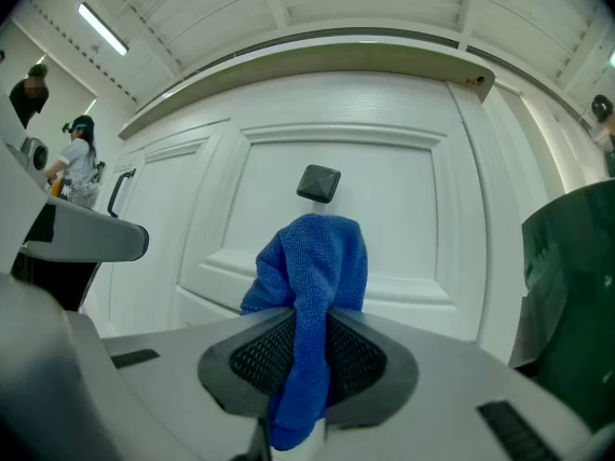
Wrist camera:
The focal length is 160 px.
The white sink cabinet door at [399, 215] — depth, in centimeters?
The white sink cabinet door at [399, 215] appears at a camera distance of 12.6 centimeters.

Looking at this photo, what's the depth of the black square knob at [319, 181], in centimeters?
From where the picture was taken, the black square knob at [319, 181] is about 12.6 centimeters away.

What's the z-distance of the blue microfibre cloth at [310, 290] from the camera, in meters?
The distance from the camera to the blue microfibre cloth at [310, 290] is 0.098 meters.

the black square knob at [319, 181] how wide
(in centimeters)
To grasp the black square knob at [319, 181], the gripper must open about 3.0 centimeters.

